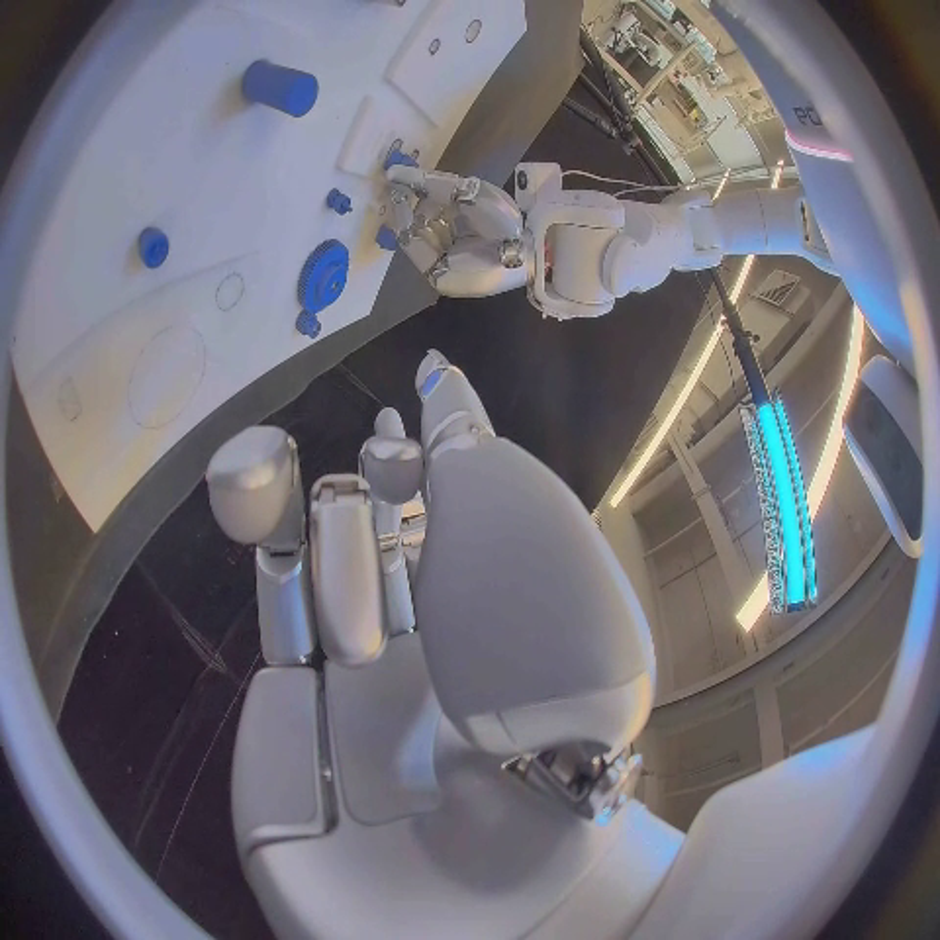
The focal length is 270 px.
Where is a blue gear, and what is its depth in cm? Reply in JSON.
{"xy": [324, 275], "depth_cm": 19.6}
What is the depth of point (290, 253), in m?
0.158
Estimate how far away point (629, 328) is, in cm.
101.7
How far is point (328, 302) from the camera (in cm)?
22.3
